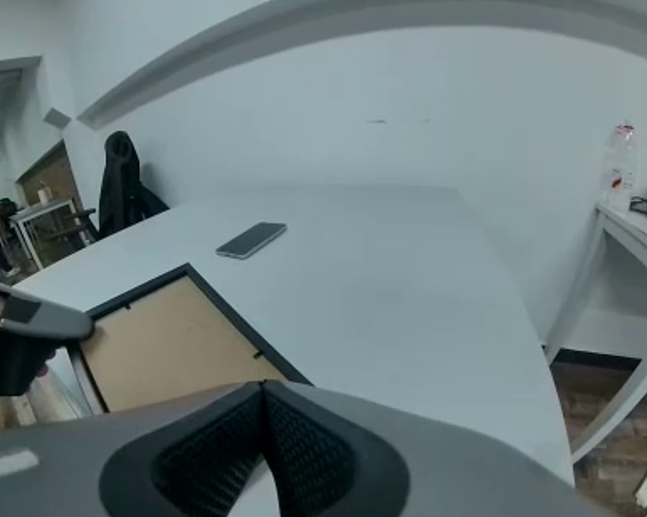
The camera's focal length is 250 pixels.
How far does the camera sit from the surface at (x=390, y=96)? 82.9 centimetres
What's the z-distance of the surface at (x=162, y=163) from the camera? 134.3 centimetres
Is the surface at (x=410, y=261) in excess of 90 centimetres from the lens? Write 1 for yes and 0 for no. 0
